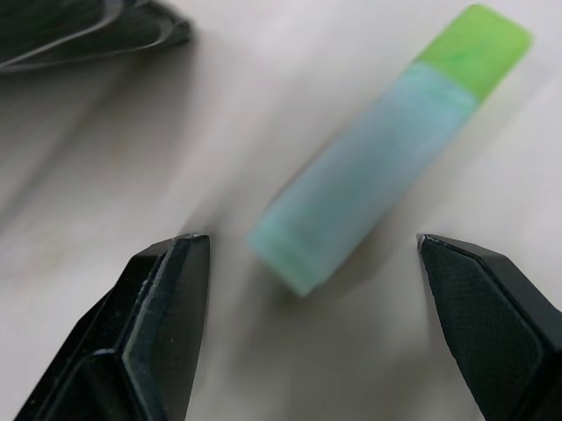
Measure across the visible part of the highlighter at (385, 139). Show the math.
Real span ~ 2.4 cm
Edges: (359, 116), (421, 171)
Apparent span = sqrt((421 - 359)**2 + (171 - 116)**2) = 83 px
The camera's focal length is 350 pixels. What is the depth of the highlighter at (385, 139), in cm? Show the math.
Distance = focal length * real span / apparent span = 350 * 2.4 / 83 = 10.1 cm
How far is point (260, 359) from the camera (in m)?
0.091
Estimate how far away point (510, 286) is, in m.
0.067
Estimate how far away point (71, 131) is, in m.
0.109
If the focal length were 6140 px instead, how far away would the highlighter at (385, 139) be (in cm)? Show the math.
Distance = focal length * real span / apparent span = 6140 * 2.4 / 83 = 177.5 cm
